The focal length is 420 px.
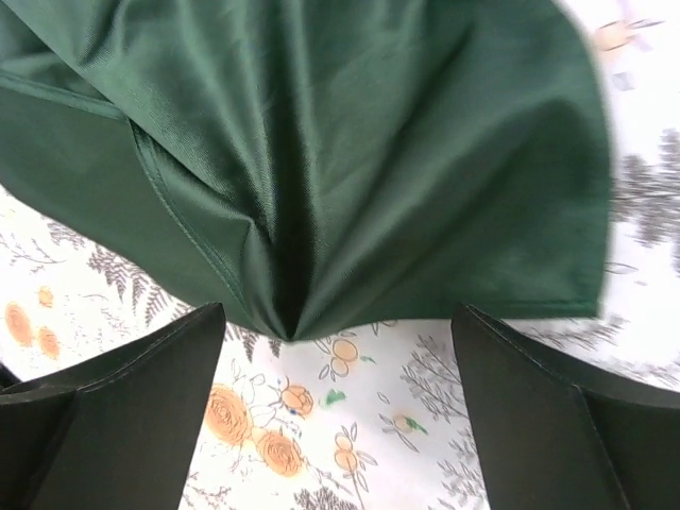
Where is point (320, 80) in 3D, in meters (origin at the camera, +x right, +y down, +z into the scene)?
(-0.008, -0.074, 0.172)

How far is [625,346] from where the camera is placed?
0.15 m

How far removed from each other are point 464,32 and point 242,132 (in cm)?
10.2

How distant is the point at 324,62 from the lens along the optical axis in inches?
6.65

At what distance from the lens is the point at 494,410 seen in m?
0.11

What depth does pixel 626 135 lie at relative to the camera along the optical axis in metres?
0.13

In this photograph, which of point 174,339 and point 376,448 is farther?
point 376,448

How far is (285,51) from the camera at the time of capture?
0.17m

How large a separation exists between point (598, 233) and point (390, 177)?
0.08m

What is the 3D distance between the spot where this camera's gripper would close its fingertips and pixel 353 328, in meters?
0.05

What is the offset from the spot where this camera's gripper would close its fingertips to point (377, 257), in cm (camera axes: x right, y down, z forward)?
(1.6, -2.0, 2.0)

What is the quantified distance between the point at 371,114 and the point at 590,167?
0.08 metres

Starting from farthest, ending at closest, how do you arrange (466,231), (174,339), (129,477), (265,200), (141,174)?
(141,174), (265,200), (466,231), (174,339), (129,477)

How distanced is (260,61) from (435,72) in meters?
0.08

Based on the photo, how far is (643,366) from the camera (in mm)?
144

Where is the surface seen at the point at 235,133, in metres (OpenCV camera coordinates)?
(-0.049, -0.058, 0.192)

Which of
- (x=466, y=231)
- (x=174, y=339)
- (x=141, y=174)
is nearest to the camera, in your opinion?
(x=174, y=339)

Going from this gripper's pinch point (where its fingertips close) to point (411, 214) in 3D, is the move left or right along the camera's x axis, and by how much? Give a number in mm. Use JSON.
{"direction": "right", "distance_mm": 29}

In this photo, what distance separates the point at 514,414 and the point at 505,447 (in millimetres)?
12

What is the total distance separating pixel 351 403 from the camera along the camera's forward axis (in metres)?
0.20

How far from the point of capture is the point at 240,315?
0.22 metres

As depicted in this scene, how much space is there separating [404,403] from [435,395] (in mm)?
16

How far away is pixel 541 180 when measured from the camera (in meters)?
0.15

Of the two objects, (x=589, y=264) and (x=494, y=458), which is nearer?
(x=494, y=458)

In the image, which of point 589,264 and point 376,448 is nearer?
point 589,264

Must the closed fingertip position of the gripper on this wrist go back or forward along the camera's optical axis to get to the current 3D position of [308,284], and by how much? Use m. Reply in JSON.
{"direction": "forward", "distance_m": 0.041}

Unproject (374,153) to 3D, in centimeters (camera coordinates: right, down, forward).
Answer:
(1.4, -4.3, 16.9)
